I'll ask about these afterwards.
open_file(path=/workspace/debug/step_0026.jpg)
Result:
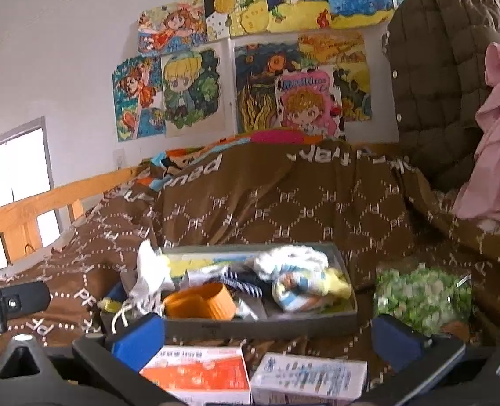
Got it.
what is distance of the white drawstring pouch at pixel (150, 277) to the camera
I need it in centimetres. I'd estimate 42.6 centimetres.
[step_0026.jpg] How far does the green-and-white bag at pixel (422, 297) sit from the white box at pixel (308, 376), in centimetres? Approximately 16.4 centimetres.
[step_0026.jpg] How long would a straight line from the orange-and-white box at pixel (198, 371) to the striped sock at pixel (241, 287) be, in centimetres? That's roughly 13.9 centimetres.
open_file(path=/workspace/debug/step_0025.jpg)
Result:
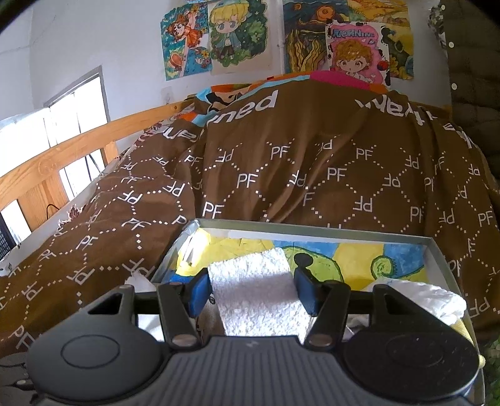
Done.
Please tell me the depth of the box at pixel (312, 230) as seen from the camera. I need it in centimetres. Depth: 30.5 centimetres.
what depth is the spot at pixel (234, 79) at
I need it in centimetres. 85.0 centimetres or so.
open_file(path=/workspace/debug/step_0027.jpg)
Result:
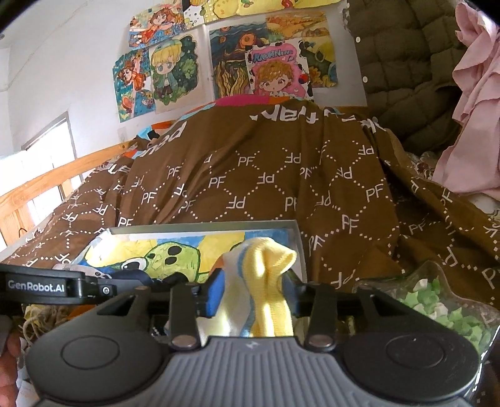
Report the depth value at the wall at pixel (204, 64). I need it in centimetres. I'd estimate 85.3 centimetres.
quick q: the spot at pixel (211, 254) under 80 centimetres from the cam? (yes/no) Yes
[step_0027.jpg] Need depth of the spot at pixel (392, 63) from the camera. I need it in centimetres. Roughly 43.9 centimetres from the viewpoint.
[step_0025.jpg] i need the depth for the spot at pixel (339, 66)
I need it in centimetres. I'd estimate 69.9 centimetres.
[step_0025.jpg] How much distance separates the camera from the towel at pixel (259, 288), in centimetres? It's roughly 12.8 centimetres from the lens.
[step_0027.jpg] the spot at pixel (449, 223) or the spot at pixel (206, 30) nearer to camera It looks like the spot at pixel (449, 223) is nearer.
